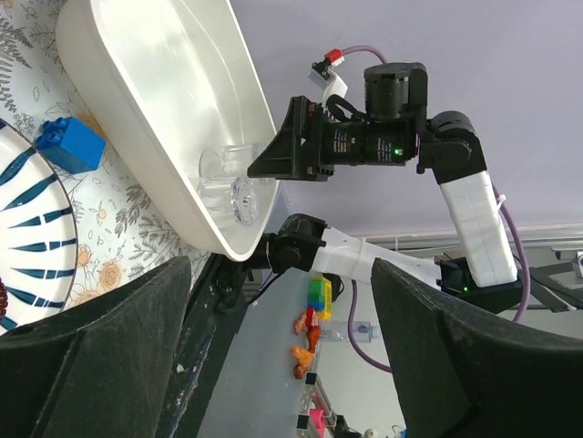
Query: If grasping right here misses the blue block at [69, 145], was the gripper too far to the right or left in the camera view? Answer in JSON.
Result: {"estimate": "right"}
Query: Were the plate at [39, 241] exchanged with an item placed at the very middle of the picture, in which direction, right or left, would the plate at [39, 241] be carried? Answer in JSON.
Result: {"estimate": "right"}
